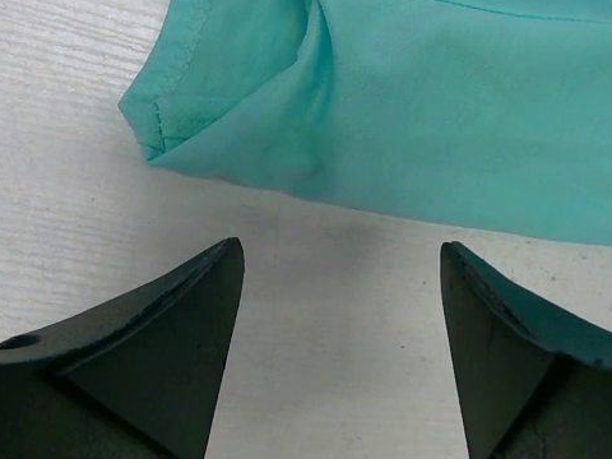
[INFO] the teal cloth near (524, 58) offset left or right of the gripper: right 6.9 cm
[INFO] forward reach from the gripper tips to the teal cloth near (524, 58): 8.5 cm
